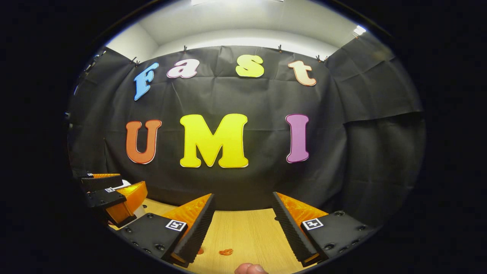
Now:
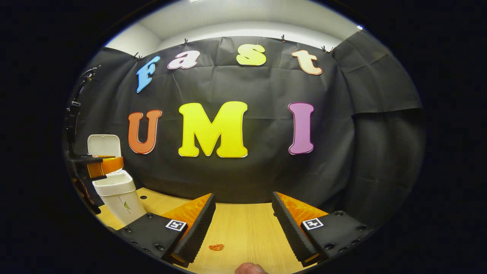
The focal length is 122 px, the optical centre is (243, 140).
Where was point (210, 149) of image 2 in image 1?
[212, 160]
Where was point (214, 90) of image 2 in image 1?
[214, 102]
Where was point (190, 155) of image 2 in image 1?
[192, 165]
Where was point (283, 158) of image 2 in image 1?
[281, 166]
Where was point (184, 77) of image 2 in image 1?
[184, 86]
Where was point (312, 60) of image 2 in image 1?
[307, 71]
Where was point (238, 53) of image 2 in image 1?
[237, 64]
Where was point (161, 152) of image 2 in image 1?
[161, 163]
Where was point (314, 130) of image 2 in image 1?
[309, 140]
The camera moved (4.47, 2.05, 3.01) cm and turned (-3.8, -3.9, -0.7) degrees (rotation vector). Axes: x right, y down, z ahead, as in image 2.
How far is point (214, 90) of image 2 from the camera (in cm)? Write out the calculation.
Same point in image 1: (214, 102)
Lens distortion: too large to triangulate
Estimated depth: about 59.8 cm
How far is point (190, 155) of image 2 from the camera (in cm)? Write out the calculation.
Same point in image 1: (192, 165)
Lens distortion: too large to triangulate
Estimated depth: about 56.9 cm
